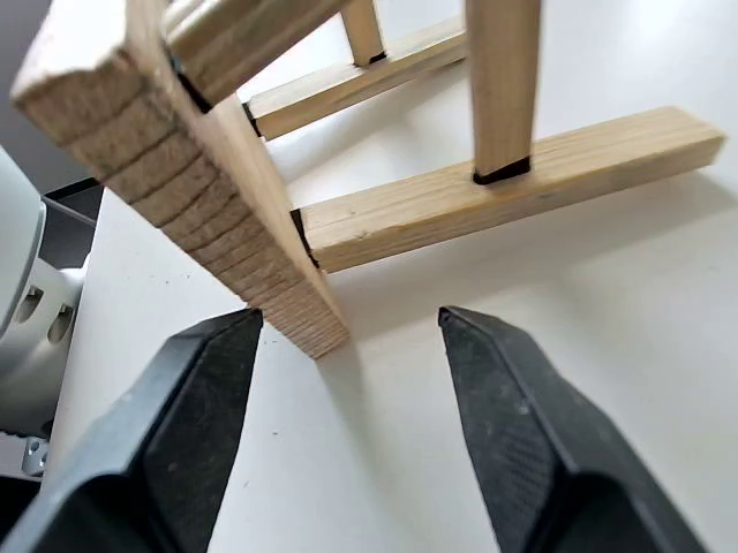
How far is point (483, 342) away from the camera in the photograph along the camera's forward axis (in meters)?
0.073

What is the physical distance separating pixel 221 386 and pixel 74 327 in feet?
0.691

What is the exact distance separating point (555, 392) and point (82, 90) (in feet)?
0.324

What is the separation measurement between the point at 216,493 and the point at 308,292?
63 millimetres

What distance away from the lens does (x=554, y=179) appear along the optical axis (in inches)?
5.76

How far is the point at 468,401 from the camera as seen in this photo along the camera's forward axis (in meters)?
0.082

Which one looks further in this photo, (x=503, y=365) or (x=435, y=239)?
(x=435, y=239)

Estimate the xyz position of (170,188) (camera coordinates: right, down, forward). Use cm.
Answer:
(-4.3, -2.4, 7.7)

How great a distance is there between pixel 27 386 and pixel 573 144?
1.040 feet

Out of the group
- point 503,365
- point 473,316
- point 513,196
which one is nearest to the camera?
point 503,365

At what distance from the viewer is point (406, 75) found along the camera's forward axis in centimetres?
24.1

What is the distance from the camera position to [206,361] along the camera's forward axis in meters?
0.068

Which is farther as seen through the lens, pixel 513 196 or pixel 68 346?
pixel 68 346

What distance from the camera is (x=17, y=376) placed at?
19.6 centimetres

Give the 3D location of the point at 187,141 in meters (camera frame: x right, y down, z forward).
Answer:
(-0.037, -0.032, 0.073)

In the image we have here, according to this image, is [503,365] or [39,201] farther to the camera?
[39,201]

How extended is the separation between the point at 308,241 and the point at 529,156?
9.9 centimetres

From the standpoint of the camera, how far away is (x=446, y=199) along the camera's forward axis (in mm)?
148

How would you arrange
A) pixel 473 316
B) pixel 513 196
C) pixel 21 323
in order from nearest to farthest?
pixel 473 316, pixel 513 196, pixel 21 323

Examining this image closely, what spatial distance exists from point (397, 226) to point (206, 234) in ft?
0.257

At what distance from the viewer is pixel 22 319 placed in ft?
0.629

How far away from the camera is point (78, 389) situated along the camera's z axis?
0.639ft

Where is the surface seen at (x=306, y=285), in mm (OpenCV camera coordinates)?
(-19, -4, 115)
